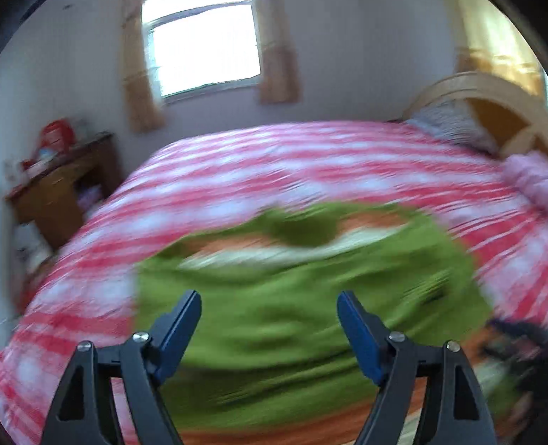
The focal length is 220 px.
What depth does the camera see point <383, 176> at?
It's about 48.4 centimeters away.

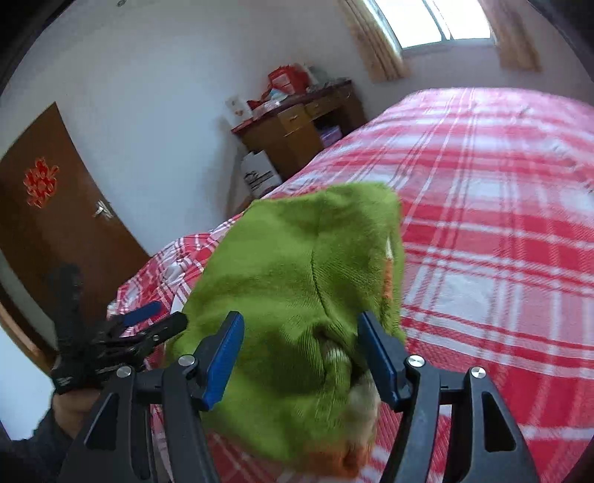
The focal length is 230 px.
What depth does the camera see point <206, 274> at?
It's about 21.8 centimeters away.

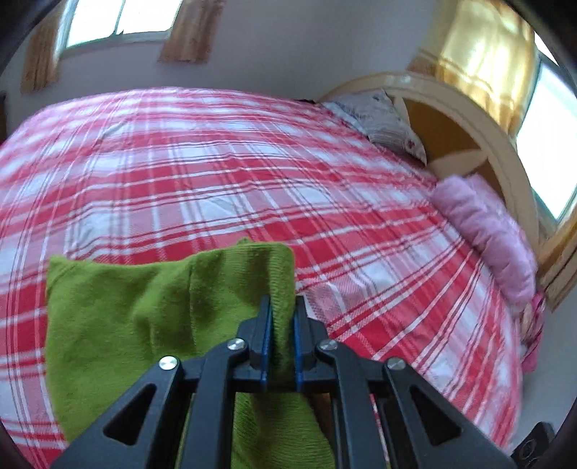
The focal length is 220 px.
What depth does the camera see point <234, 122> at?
It's about 51.9 centimeters away.

